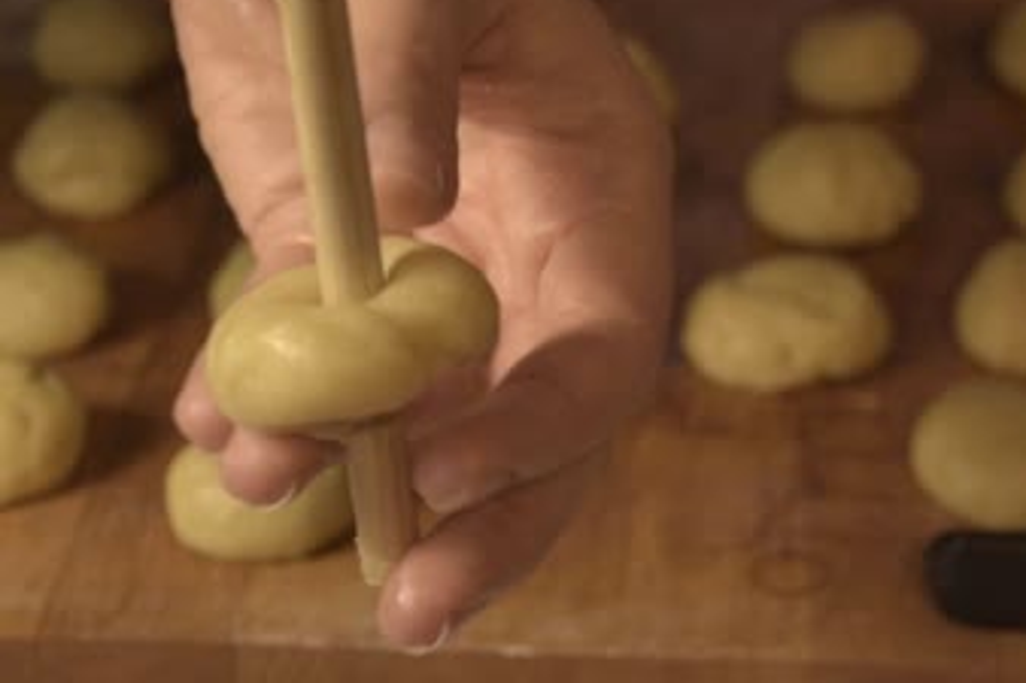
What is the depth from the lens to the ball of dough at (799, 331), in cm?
60.2
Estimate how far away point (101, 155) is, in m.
0.645
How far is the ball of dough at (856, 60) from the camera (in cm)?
68.6
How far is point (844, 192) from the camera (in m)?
0.644
